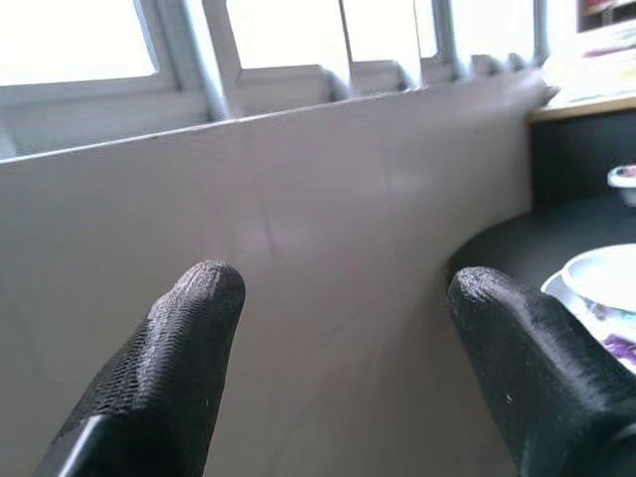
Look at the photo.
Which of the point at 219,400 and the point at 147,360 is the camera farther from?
The point at 219,400, by depth.

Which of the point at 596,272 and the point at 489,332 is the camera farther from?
The point at 596,272, by depth.

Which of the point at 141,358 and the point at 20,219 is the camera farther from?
The point at 20,219, by depth.

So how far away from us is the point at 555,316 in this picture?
Depth: 6.9 cm.

